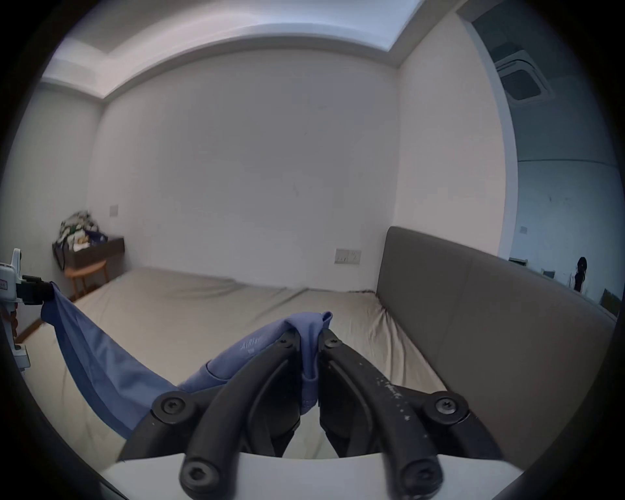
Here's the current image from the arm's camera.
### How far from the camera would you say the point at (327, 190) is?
1138 millimetres.

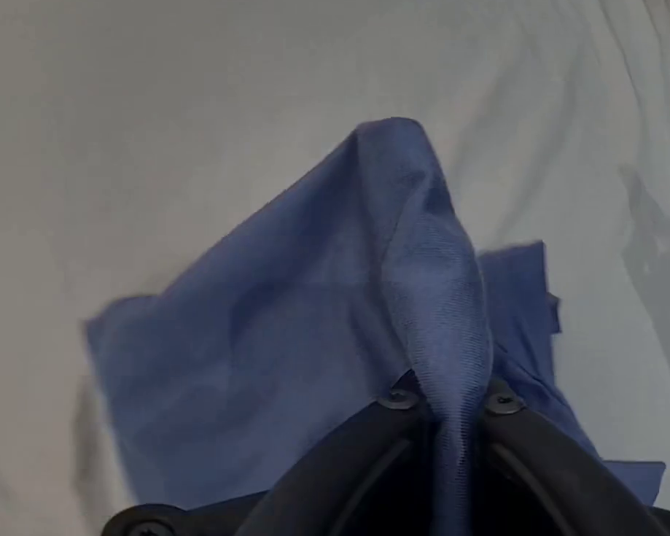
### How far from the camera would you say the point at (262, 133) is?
291 millimetres.

